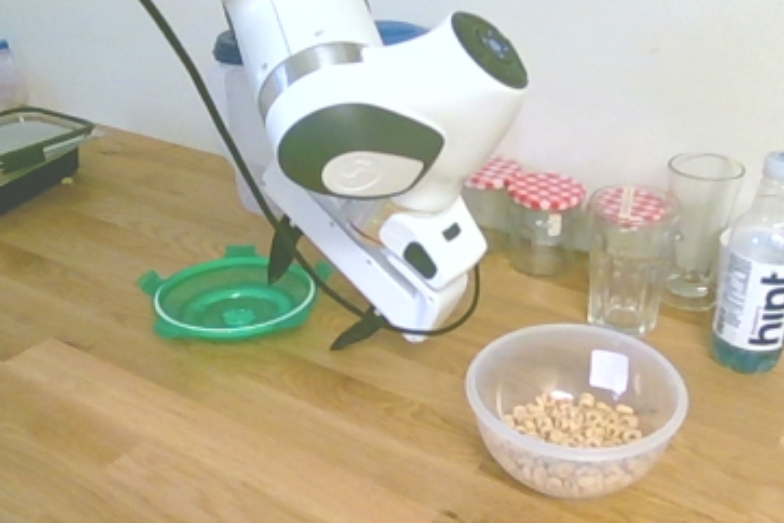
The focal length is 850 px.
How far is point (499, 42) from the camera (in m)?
0.578
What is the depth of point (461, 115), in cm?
56.1
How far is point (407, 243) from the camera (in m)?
0.647
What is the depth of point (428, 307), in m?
0.679
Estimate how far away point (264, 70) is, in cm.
55.0
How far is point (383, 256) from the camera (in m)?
0.695
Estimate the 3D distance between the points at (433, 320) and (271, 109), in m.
0.226
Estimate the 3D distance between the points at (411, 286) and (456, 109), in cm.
18.2
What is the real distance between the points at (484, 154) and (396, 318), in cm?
17.9
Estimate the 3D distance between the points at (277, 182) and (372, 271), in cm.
11.4
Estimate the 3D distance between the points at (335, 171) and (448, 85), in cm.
9.1
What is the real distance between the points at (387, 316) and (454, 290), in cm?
7.0
